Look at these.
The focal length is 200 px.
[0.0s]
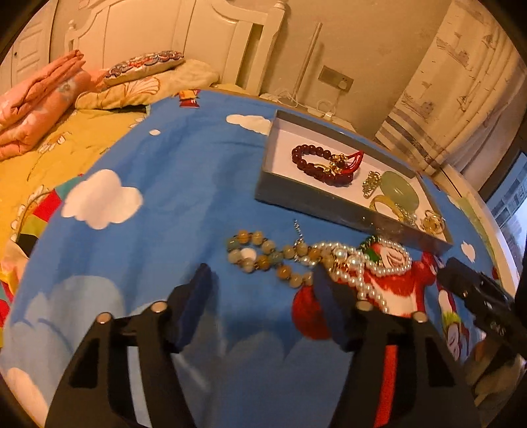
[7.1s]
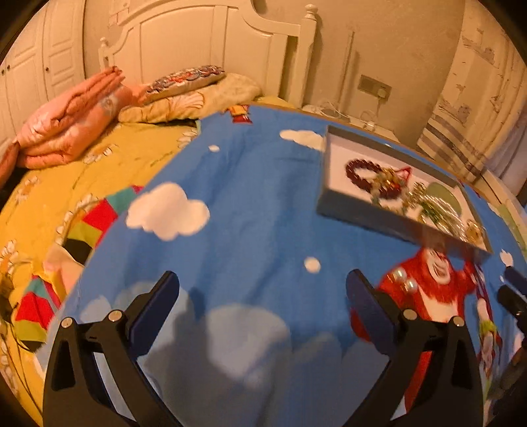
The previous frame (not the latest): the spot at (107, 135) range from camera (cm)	43.7
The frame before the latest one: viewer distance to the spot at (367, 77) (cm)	76.6
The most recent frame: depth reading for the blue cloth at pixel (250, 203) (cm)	19.0
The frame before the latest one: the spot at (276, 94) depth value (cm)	92.0
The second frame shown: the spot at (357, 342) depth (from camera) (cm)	11.3
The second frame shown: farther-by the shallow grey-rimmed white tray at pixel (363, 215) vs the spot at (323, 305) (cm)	4.2
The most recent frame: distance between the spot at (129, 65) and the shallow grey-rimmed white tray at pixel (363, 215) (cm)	162.4
